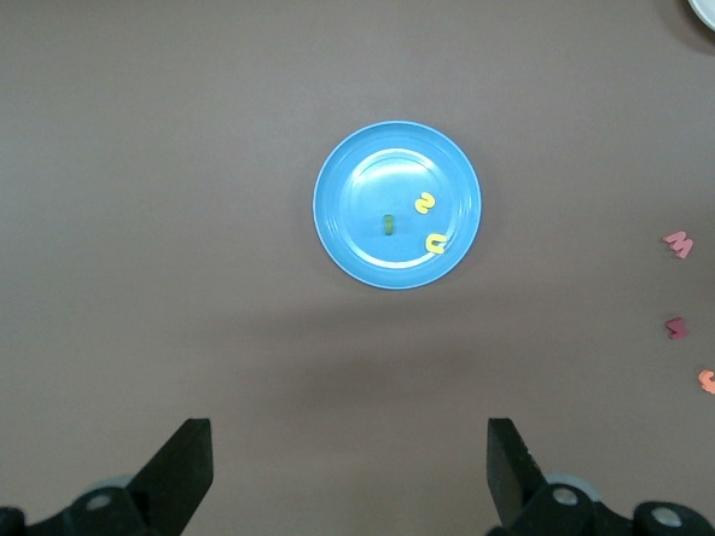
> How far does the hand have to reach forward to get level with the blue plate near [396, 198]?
41.6 centimeters
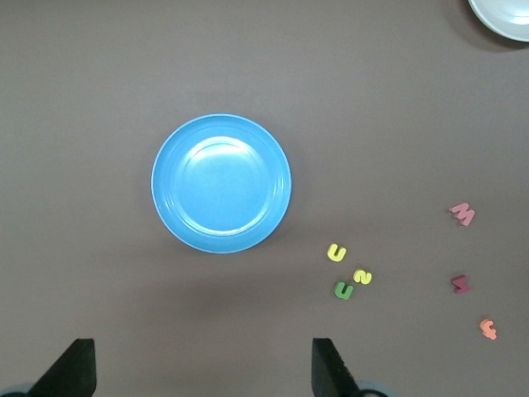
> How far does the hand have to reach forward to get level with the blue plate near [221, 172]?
38.3 centimeters
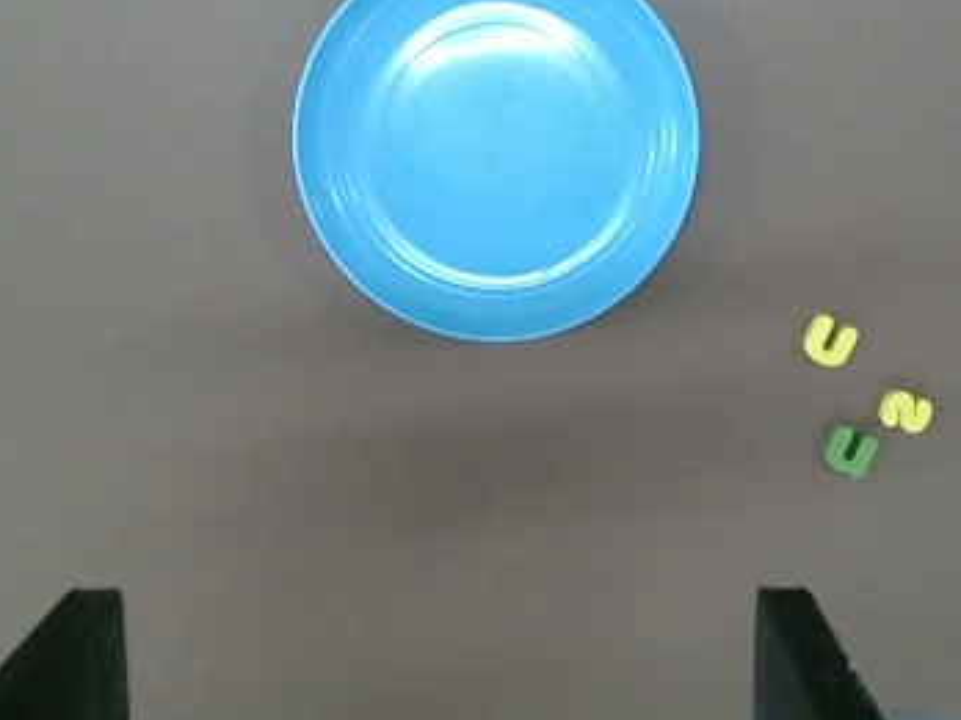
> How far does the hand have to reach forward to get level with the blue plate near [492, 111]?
38.3 centimeters
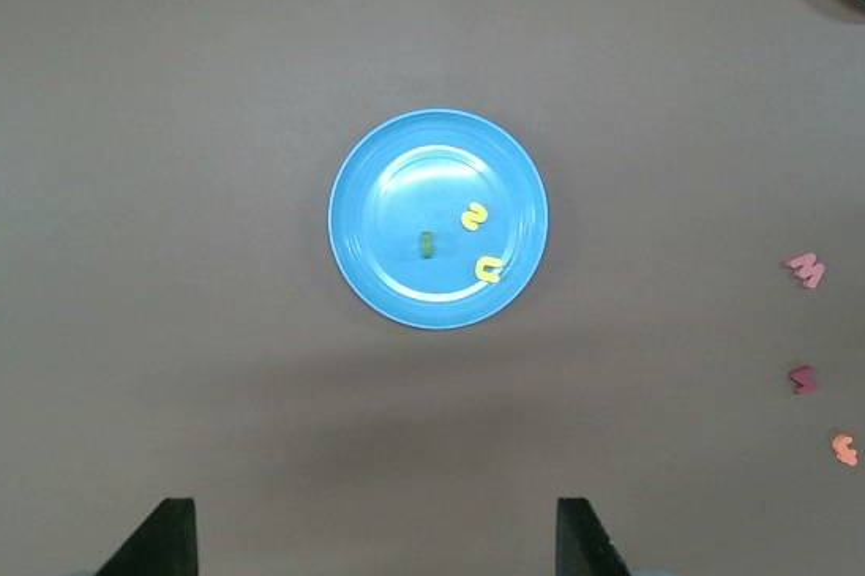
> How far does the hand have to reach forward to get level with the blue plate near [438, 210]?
41.6 centimeters
